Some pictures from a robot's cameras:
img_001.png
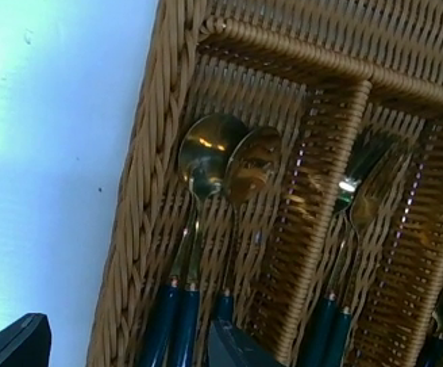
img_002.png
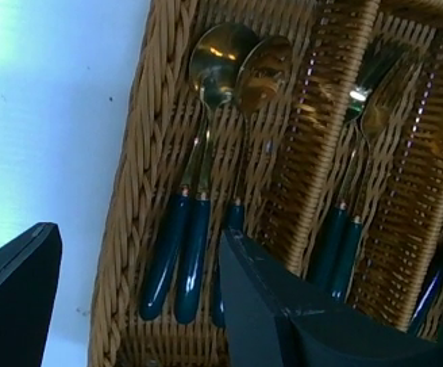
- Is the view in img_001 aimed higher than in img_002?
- yes
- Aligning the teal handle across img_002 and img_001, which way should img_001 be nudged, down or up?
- up
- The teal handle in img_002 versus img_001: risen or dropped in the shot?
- risen
